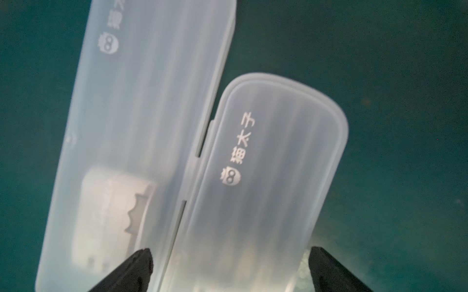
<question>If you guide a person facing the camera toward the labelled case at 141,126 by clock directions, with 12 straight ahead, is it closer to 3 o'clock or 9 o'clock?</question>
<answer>3 o'clock</answer>
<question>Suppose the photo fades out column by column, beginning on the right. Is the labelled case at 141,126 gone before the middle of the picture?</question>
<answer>no</answer>
